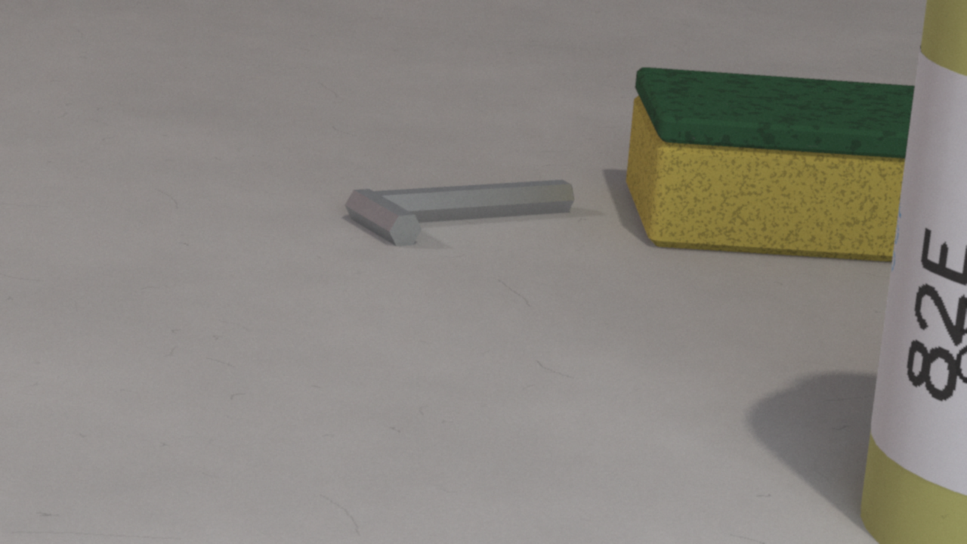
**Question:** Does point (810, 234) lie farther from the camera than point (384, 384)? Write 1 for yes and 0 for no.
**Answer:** 1

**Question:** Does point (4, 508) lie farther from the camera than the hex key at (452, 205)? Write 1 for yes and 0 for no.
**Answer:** 0

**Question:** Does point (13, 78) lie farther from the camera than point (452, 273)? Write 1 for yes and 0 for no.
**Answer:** 1

